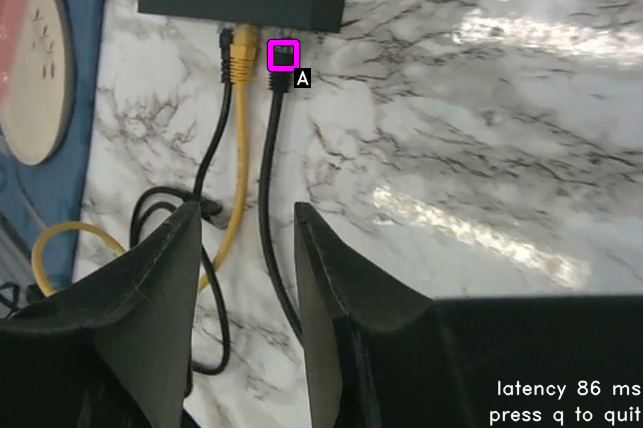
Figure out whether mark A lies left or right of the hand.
Right

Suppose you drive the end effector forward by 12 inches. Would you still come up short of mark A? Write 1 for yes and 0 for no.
0

